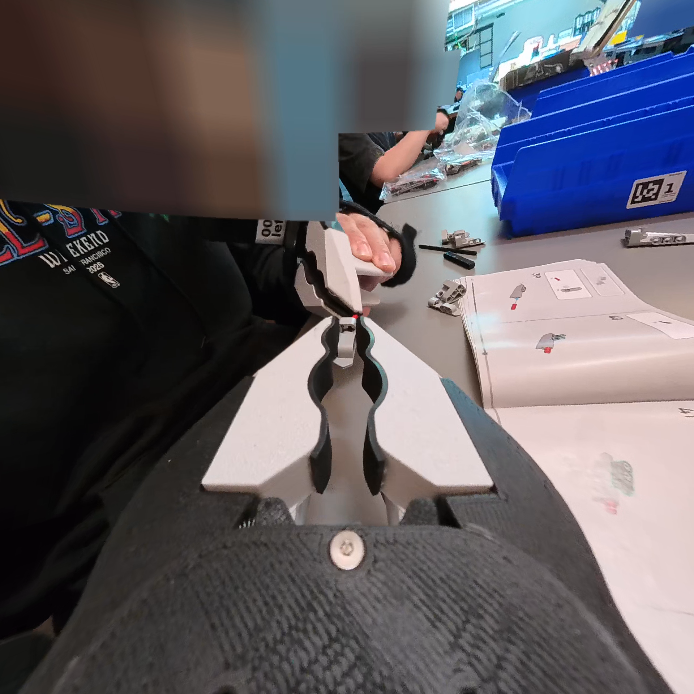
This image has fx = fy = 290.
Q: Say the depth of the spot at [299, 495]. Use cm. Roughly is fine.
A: Maybe 7 cm.
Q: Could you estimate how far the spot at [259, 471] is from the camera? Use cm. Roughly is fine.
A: It's 7 cm away.
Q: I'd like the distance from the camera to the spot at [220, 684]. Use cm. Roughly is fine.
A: 4 cm.
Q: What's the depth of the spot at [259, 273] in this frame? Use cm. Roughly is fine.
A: That's 42 cm.
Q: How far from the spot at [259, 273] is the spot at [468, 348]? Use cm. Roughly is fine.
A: It's about 31 cm.
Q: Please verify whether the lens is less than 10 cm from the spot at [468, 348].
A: no
